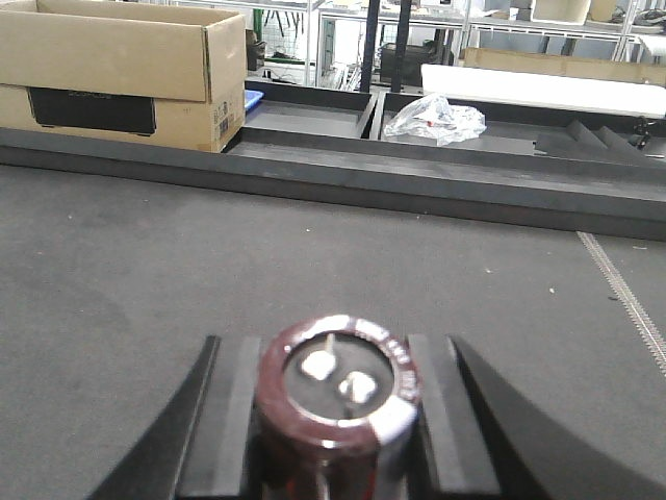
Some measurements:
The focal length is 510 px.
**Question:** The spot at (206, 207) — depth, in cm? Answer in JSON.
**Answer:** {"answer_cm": 93.8}

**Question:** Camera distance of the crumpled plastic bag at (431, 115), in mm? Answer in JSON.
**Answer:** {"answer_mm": 1637}

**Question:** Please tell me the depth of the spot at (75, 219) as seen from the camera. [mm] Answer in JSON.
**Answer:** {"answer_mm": 872}

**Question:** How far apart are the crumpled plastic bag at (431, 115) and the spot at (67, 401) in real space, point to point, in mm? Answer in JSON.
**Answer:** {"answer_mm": 1363}

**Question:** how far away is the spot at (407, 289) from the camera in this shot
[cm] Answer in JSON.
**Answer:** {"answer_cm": 75.4}

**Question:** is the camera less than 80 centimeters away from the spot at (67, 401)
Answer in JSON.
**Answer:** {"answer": true}

